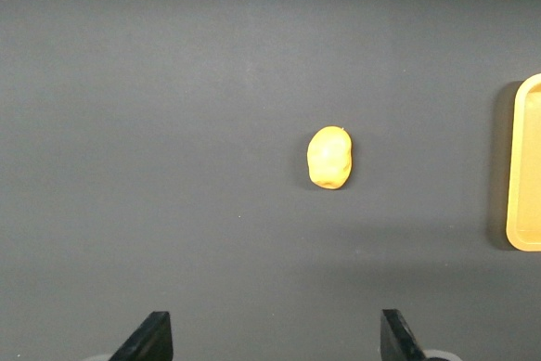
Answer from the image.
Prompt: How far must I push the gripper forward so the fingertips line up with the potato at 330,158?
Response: ~371 millimeters

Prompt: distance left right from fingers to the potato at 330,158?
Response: 55 millimeters right

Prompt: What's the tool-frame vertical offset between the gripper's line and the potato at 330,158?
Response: 88 millimeters up

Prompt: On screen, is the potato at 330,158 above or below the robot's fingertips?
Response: above

